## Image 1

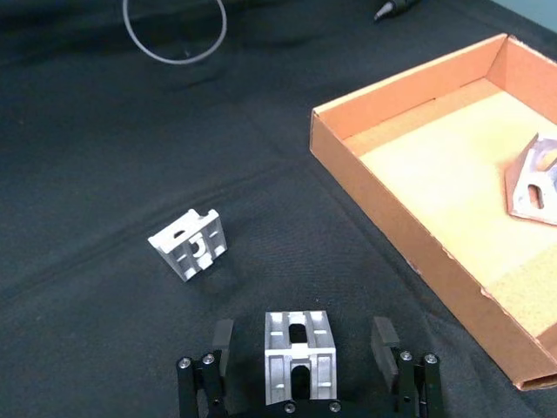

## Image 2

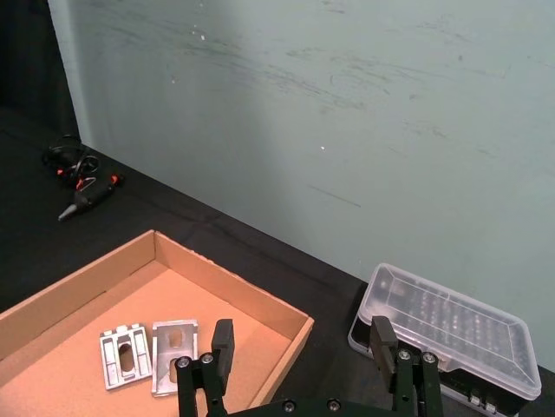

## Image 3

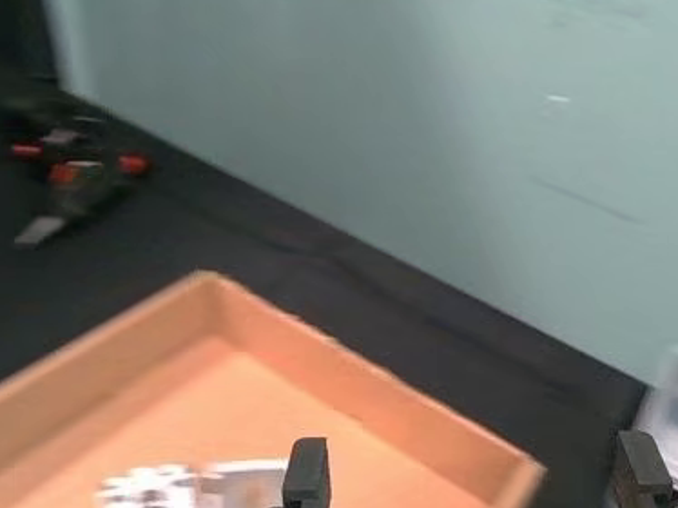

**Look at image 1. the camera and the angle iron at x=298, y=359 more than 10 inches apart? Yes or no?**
No.

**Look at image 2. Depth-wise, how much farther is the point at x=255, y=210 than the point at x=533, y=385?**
21.9 inches.

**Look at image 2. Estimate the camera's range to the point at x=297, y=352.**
11.8 inches.

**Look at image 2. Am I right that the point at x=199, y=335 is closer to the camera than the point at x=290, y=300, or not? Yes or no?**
Yes.

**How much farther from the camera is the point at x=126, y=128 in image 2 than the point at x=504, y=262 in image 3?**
7.7 inches.

